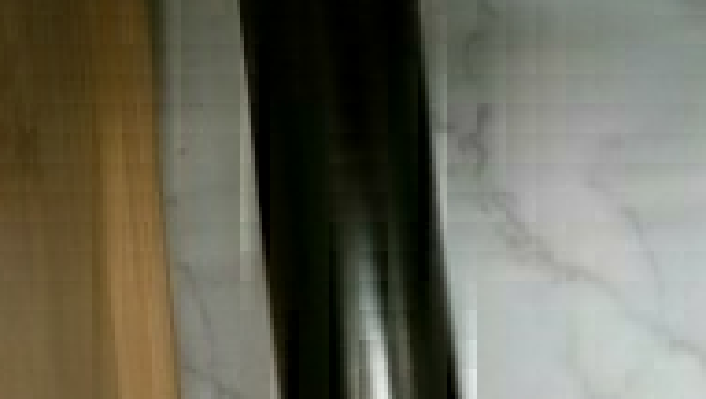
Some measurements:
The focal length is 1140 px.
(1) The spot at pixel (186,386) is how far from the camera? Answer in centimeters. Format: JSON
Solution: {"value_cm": 22.0}
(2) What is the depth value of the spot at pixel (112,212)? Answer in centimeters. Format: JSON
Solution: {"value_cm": 19.4}
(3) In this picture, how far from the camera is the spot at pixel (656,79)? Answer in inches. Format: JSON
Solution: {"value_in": 8.4}
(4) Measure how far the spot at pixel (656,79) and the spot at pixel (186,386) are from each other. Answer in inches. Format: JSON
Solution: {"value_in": 4.2}
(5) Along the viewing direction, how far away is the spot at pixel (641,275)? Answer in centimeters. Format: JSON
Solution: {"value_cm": 21.2}
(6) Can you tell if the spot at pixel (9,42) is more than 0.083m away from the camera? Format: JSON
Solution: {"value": true}
